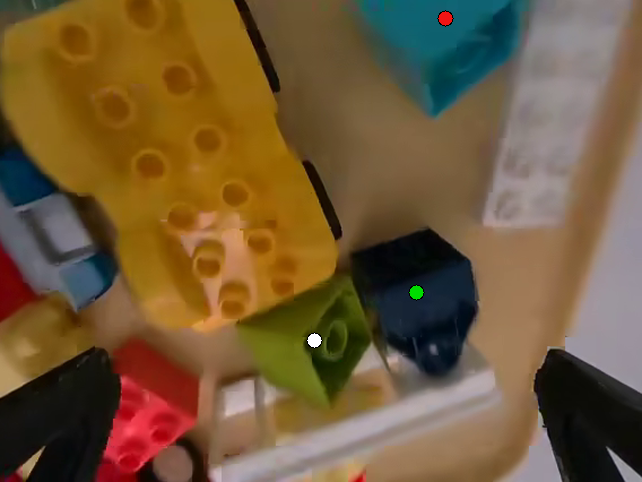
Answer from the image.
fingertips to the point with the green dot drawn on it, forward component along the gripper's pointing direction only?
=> Approximately 4.5cm.
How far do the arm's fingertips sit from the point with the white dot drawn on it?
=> 5.3cm away.
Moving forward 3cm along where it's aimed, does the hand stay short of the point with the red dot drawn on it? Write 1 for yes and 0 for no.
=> 1
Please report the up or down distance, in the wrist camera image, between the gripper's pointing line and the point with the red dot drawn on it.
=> Just 6.8cm up.
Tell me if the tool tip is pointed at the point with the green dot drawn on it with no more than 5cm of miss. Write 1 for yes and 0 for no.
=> 1
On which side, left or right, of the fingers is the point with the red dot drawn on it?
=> I'm going with right.
